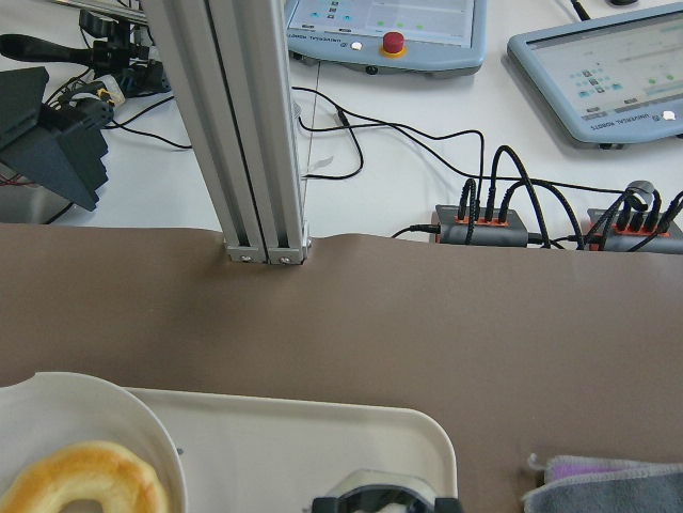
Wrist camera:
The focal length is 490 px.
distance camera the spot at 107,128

The camera's distance to the spot at 107,128 comes out to 0.648 metres.

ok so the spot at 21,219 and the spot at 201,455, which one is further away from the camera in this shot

Ranking the spot at 21,219 and the spot at 201,455 by depth, the farther comes out as the spot at 21,219.

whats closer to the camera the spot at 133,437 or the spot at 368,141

Weighing the spot at 133,437 against the spot at 368,141 for camera distance, the nearer is the spot at 133,437.

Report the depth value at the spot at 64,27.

The range from the camera to the spot at 64,27 is 0.754 metres.

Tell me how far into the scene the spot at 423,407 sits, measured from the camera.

The spot at 423,407 sits 0.364 metres from the camera.

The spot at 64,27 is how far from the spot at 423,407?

Measured point to point, the spot at 423,407 and the spot at 64,27 are 0.776 metres apart.

